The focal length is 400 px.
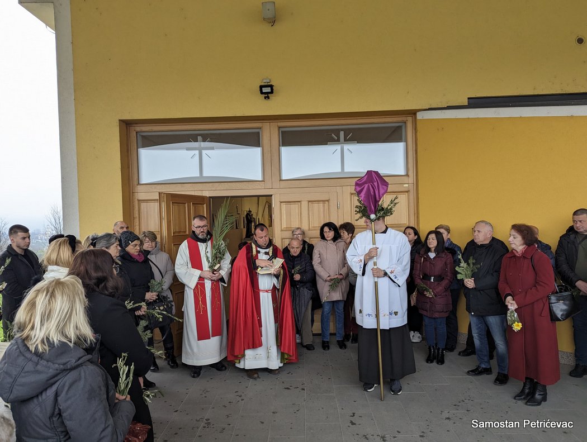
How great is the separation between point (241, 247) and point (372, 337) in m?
2.16

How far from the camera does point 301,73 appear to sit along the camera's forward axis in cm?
590

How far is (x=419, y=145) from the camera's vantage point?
5.97 m

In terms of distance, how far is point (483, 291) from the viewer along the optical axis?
4336mm

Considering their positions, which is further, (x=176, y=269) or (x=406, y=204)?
(x=406, y=204)

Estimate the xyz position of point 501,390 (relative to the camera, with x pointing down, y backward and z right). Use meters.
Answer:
(1.75, -4.12, 2.14)

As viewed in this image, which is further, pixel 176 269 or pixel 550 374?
pixel 176 269

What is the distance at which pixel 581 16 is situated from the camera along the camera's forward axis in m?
5.59

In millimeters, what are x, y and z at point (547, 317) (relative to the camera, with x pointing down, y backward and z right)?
(908, -3768, 2381)

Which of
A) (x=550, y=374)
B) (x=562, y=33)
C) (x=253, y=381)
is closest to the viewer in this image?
(x=550, y=374)

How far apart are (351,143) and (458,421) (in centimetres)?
409

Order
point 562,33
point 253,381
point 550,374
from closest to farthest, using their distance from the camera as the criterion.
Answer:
1. point 550,374
2. point 253,381
3. point 562,33

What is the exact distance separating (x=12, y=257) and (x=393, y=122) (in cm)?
539

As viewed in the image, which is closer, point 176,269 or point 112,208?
point 176,269

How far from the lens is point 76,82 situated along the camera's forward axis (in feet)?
19.5

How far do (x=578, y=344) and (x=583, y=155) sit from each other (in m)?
2.56

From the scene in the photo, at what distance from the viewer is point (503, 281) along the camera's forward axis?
4.12m

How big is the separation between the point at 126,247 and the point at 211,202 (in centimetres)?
229

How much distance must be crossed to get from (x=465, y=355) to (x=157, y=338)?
4.38 m

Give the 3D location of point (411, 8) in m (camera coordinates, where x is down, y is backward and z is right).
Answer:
(-3.06, -5.78, 1.70)

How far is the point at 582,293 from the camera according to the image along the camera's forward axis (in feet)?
14.9

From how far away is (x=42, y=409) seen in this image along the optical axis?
5.46 feet

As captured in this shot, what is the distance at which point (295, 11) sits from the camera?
5.84 m
